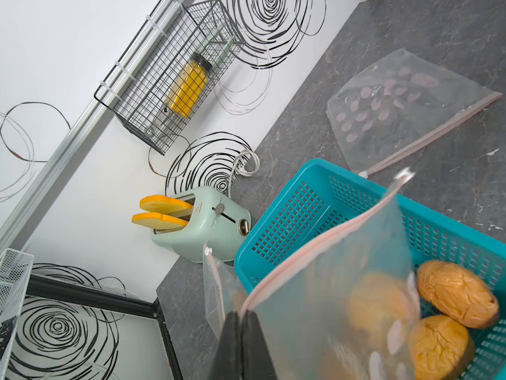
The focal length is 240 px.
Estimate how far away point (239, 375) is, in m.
0.065
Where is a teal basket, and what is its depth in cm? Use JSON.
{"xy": [325, 195], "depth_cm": 49.8}
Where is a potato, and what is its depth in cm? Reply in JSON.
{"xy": [449, 285], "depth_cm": 29.4}
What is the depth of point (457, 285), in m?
0.289
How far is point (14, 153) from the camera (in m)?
0.491
